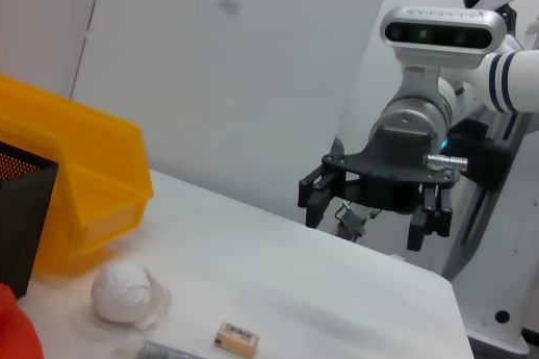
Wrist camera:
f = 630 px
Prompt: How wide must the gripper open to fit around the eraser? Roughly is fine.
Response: 2 centimetres

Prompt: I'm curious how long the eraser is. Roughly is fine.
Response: 3 centimetres

